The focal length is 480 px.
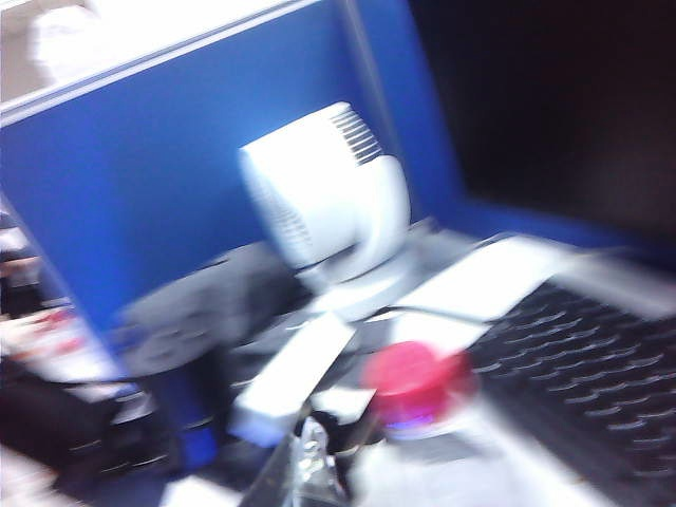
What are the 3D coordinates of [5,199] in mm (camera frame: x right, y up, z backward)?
(-414, 65, -589)

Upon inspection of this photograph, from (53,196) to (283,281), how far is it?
310 millimetres

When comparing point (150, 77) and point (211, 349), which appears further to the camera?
point (150, 77)

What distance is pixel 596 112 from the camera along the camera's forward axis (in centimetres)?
31.7

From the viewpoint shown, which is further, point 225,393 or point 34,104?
point 34,104

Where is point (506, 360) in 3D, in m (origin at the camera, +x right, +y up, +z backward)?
(0.142, -0.095, -0.424)

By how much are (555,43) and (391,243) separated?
36.4 cm

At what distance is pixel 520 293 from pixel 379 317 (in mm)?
164

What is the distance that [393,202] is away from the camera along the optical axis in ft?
2.032

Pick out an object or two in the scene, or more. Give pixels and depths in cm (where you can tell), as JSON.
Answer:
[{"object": "white fan", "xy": [322, 202], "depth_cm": 59.3}, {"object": "cap", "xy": [414, 383]}]

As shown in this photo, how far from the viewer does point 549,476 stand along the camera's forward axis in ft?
1.138

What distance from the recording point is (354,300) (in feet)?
2.109

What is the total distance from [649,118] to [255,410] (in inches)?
11.06

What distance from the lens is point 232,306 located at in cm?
58.4

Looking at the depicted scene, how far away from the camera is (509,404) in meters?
0.392

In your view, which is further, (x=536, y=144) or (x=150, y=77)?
(x=150, y=77)

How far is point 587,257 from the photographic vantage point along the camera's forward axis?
1.814ft

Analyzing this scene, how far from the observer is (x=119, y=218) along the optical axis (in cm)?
65.9
